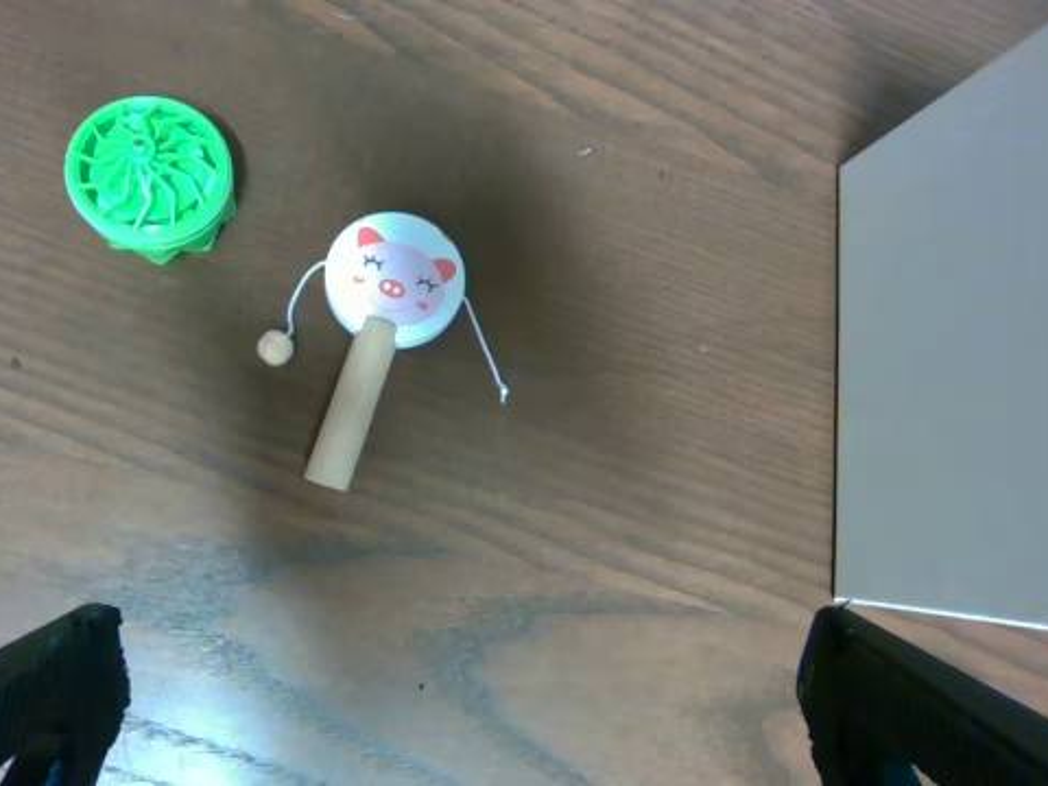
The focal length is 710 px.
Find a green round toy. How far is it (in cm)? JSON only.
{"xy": [149, 164], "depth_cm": 22.6}
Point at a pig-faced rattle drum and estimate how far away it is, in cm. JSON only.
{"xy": [396, 276], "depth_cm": 25.1}
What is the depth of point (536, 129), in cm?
28.5
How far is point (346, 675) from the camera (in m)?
0.233
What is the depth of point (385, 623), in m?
0.239
